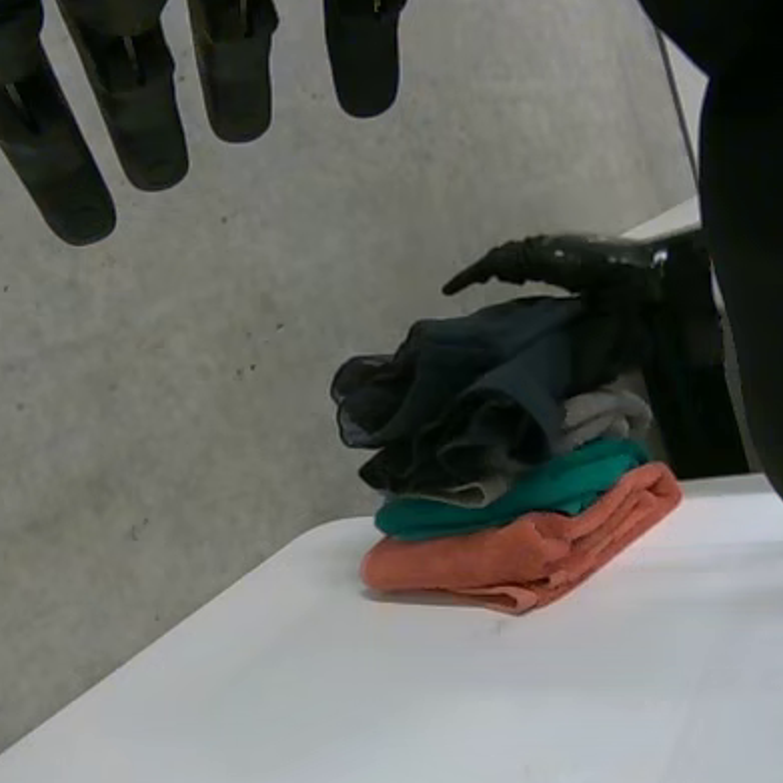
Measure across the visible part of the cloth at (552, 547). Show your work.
True size ~ 23.3 cm
Opposite edges: (396, 592), (665, 515)
Apparent size = sqrt((665 - 396)**2 + (592 - 515)**2) = 280 px
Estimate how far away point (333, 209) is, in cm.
109.7
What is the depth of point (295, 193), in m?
1.038
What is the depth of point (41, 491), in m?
0.716
